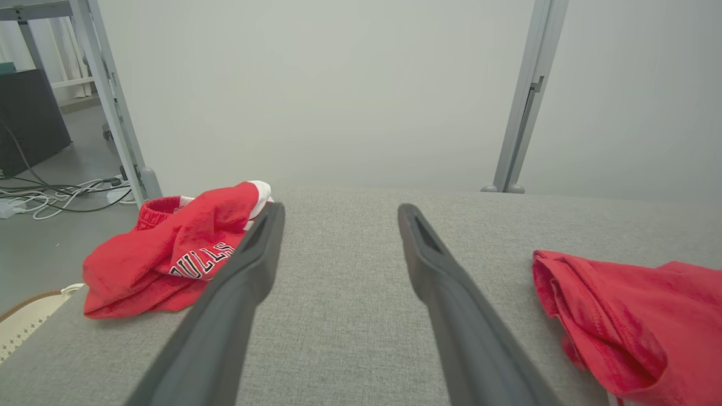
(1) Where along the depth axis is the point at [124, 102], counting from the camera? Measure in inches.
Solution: 29.4 inches.
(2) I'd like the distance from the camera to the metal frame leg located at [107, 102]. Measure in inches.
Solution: 32.2 inches.
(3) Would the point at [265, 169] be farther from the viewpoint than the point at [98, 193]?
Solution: No.
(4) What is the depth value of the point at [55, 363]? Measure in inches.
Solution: 8.6 inches.
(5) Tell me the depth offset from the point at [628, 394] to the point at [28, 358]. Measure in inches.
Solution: 2.4 inches.
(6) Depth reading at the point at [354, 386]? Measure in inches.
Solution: 8.1 inches.
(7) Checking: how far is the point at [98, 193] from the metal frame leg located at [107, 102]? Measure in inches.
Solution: 22.4 inches.
